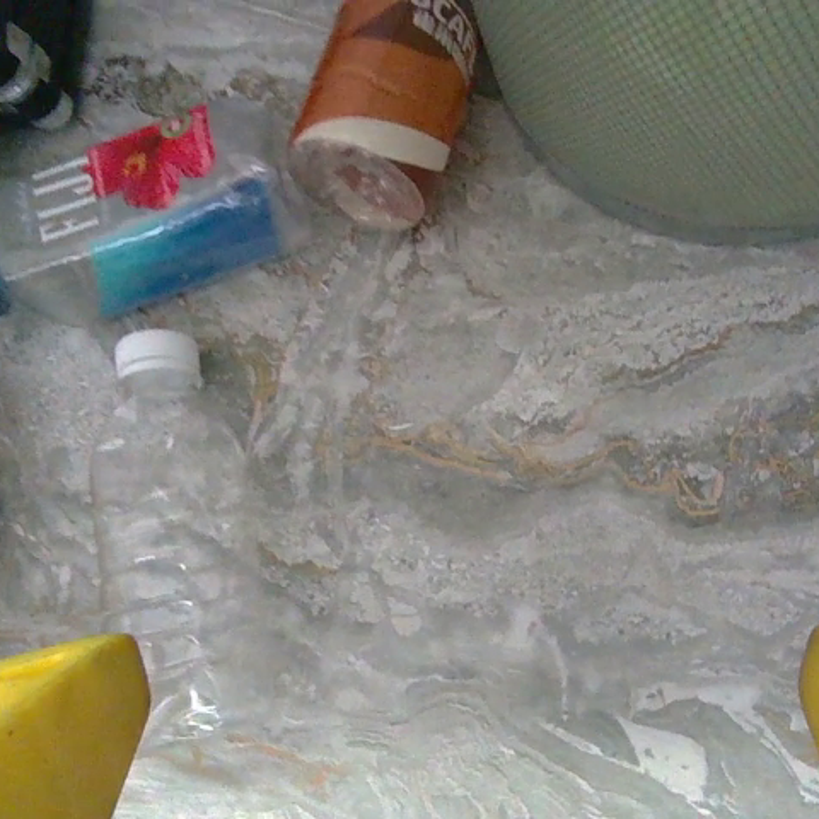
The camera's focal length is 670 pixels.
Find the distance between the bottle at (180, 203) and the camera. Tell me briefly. I'd estimate 24.6 centimeters.
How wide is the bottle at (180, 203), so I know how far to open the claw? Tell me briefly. 6.5 centimeters, roughly.
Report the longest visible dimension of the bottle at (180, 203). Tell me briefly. About 11.6 centimeters.
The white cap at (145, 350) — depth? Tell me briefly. Looks like 26.3 centimeters.
